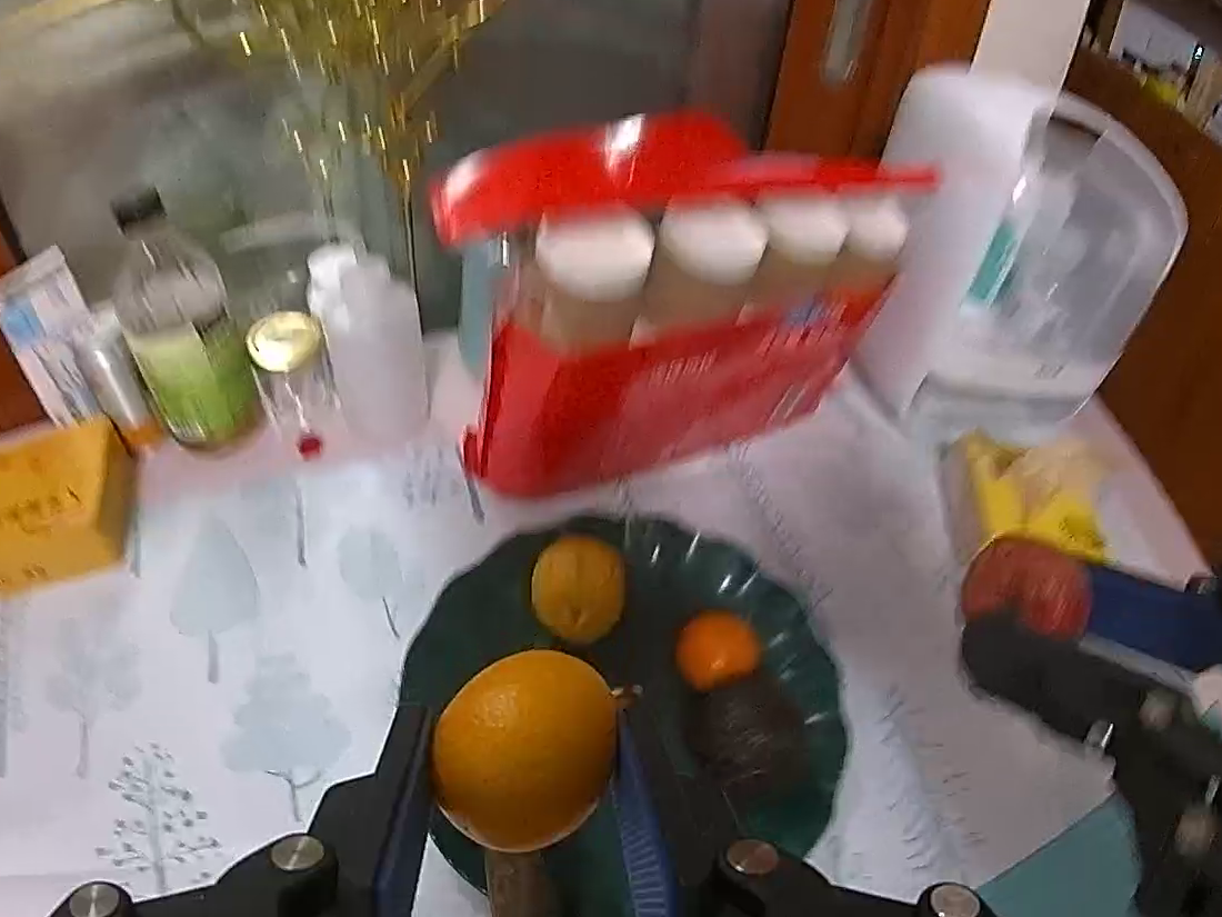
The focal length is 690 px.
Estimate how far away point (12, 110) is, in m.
0.287
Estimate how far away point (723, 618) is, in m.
0.350
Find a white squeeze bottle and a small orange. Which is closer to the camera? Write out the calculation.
White squeeze bottle: pixel (371, 325), depth ~ 38.8 cm
Small orange: pixel (717, 646), depth ~ 34.0 cm
Compare the depths: 34.0 < 38.8
Answer: small orange
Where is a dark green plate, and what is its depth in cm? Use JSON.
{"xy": [680, 570], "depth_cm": 39.5}
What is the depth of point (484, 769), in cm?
10.4
